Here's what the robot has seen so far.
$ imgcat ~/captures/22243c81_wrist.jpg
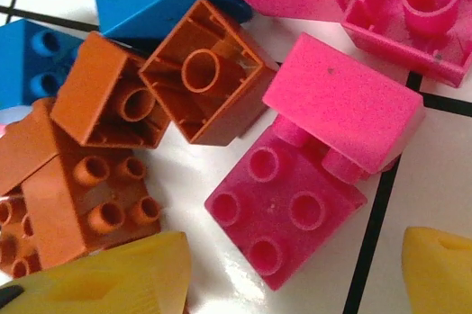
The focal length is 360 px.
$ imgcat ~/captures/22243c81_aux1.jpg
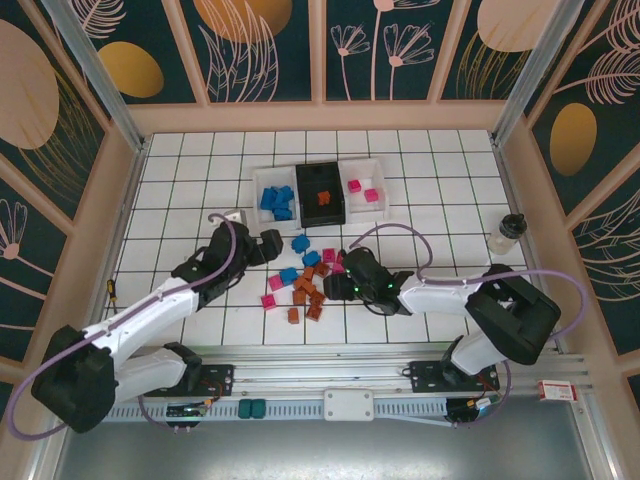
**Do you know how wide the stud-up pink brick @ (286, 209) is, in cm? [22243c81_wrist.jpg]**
Approx. 3.1 centimeters

